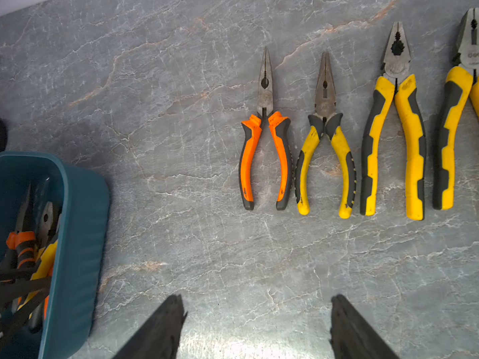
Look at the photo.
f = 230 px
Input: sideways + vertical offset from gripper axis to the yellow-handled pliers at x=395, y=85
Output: Adjust 13.5 cm to the right and 6.8 cm up.
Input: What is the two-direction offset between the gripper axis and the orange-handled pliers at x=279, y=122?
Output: The in-plane displacement from the gripper axis to the orange-handled pliers at x=279, y=122 amounts to 2.5 cm to the right and 3.5 cm up.
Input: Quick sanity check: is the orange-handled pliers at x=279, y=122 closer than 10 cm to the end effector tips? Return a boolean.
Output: false
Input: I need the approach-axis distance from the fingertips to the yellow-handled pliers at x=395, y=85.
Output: About 17.1 cm.
